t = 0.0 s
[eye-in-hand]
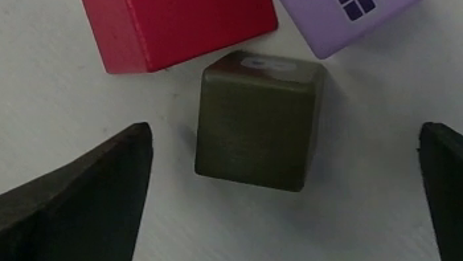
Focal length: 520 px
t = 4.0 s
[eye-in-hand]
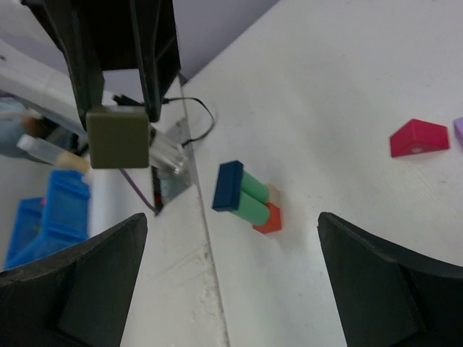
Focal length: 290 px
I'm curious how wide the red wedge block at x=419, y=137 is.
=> I'd estimate 1.5 in.
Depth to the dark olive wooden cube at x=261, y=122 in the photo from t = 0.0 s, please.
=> 5.1 in, roughly.
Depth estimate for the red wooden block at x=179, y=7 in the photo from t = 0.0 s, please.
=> It's about 5.4 in away.
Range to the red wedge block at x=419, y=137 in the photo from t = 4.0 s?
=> About 11.7 in from the camera.
